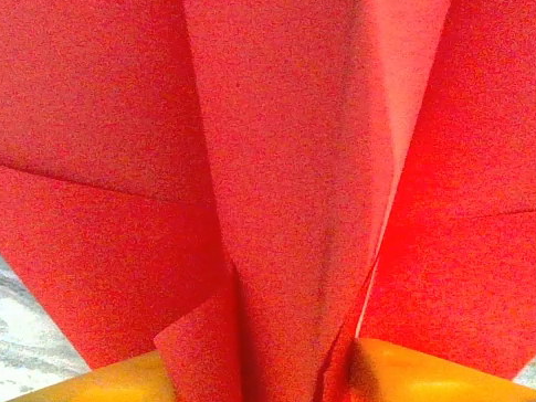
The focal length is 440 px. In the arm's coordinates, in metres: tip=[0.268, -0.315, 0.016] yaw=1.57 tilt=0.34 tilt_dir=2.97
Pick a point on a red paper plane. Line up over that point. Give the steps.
Red paper plane: at (276, 156)
Going straight down, the gripper lands at: (276, 363)
Gap right in the image ≈ -0.001 m
Gap up in the image ≈ 0.044 m
Image right, in the arm's axes = (cos(yaw), sin(yaw)) = (cos(1.57), sin(1.57)) = (0.001, 1.000)
Image up, in the arm's axes = (-sin(yaw), cos(yaw)) = (-1.000, 0.001)
Move = gap right × image right + gap up × image up = -0.001 × (0.001, 1.000) + 0.044 × (-1.000, 0.001) = (-0.044, -0.001) m
New position = tip + move = (0.268, -0.315) + (-0.044, -0.001) = (0.224, -0.316) m
Length of the move = √((-0.044)² + (-0.001)²) = 0.044 m
Lined up before moving (within 0.02 m)? 0.044 ≥ 0.02, so no
